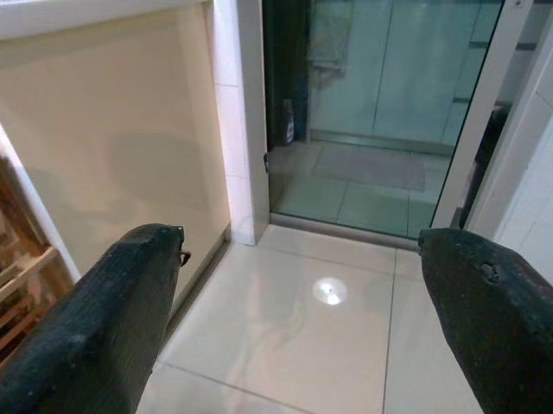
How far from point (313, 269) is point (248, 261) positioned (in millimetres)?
201

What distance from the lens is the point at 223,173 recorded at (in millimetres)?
1027

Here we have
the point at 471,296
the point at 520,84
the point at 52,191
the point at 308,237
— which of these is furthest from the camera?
the point at 308,237

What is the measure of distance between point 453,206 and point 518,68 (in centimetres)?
39.0

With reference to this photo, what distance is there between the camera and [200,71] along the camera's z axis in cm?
81.3

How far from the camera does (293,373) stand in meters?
0.822

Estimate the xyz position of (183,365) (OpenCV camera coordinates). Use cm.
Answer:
(-22.6, 38.9, 83.5)

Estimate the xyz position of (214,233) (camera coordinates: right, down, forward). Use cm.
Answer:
(-19.3, 9.2, 107.0)

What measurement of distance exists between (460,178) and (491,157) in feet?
0.300

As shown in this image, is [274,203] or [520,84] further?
[274,203]

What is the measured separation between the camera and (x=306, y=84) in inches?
39.80

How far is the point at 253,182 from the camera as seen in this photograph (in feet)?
3.521

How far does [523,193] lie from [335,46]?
22.86 inches

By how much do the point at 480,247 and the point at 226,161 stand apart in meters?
0.957

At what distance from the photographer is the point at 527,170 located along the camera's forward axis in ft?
2.495

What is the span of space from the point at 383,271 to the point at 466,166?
372 millimetres

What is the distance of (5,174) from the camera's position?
43.5cm

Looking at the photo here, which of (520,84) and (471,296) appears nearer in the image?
(471,296)

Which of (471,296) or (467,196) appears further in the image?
(467,196)

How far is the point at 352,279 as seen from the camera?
102.1cm

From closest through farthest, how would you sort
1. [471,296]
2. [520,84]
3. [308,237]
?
1. [471,296]
2. [520,84]
3. [308,237]

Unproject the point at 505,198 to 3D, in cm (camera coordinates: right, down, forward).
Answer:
(54.2, -1.0, 83.5)

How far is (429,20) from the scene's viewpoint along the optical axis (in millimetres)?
840
